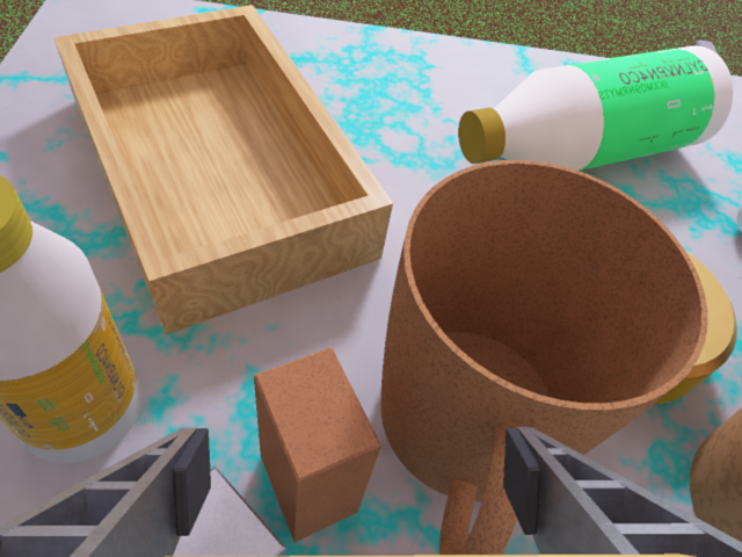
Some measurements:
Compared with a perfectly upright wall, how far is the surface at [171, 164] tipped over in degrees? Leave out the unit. 90
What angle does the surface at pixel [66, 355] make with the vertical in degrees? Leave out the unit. 1
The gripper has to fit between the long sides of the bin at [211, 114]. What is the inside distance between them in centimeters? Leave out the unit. 10
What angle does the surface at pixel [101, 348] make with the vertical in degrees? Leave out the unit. 0
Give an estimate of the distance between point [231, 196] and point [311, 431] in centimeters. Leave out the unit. 18
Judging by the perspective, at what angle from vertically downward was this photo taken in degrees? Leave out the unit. 37
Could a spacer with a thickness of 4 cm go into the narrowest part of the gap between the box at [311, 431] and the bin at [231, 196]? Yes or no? Yes.
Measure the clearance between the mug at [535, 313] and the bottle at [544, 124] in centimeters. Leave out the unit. 9
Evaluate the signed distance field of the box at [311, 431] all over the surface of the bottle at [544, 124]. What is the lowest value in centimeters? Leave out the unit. 17
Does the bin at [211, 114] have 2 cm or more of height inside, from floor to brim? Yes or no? Yes.
